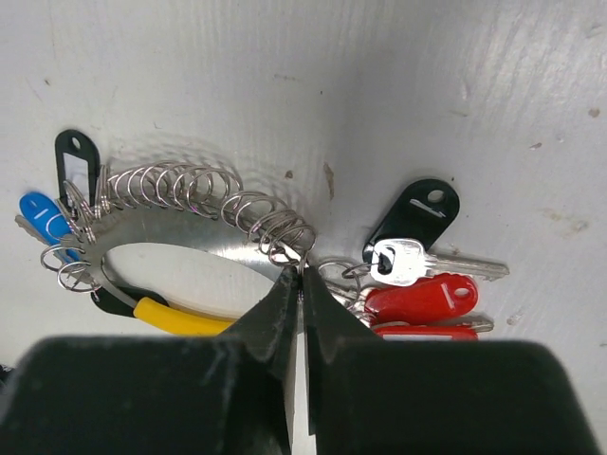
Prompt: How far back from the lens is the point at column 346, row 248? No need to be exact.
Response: Estimated at 16 centimeters.

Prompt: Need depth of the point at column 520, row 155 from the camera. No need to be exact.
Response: Somewhere near 12 centimeters.

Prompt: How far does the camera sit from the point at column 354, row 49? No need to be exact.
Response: About 12 centimeters.

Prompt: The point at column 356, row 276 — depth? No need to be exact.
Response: Approximately 16 centimeters.

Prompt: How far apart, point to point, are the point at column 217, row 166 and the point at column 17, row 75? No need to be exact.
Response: 10 centimeters or so.

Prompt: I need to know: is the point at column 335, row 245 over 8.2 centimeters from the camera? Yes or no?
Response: yes

